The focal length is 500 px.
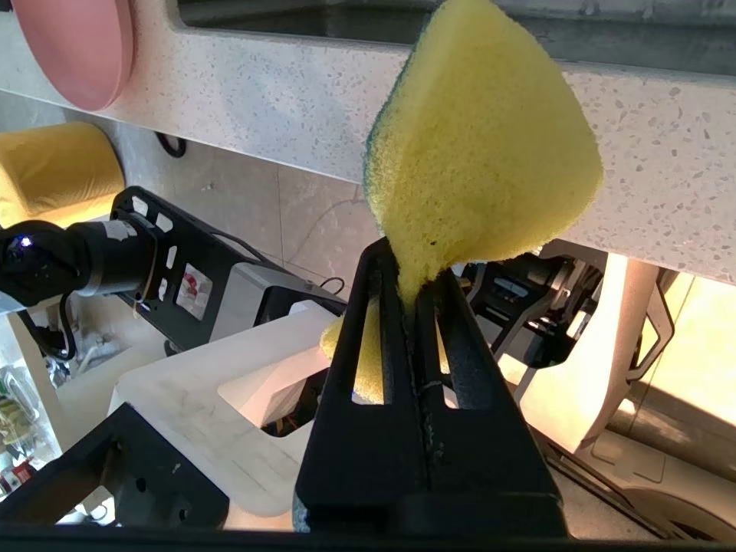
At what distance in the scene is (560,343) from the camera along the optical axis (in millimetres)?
1098

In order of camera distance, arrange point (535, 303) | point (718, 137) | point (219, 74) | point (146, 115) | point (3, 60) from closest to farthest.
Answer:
point (718, 137)
point (219, 74)
point (146, 115)
point (3, 60)
point (535, 303)

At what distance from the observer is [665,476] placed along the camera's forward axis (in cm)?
115.6

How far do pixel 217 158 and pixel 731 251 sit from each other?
179.9 centimetres

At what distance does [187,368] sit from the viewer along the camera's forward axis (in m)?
0.338

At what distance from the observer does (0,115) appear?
2.799 meters

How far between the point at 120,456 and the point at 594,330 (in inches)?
36.22

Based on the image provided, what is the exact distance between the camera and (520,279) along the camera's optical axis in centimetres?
107.5

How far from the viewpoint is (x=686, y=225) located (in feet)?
0.884

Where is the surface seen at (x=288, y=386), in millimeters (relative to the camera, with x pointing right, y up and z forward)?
(-68, -94, 416)

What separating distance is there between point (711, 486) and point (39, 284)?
1383 mm

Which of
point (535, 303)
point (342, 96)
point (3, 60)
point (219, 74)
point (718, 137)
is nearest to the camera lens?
point (718, 137)

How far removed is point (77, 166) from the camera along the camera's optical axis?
6.688ft

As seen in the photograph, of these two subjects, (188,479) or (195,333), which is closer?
(188,479)

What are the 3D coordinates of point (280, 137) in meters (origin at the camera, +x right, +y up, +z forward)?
(-0.075, 0.117, 0.417)

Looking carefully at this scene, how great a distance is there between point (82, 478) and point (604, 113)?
35.2 cm

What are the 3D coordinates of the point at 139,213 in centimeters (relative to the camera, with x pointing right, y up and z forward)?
(-29.0, 7.9, 61.8)

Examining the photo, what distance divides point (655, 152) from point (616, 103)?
3.4 cm

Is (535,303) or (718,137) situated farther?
(535,303)

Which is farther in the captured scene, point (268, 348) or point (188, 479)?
point (268, 348)

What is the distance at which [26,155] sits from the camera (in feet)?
6.195

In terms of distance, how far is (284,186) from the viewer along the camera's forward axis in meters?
1.692

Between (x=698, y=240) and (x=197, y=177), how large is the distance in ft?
6.274
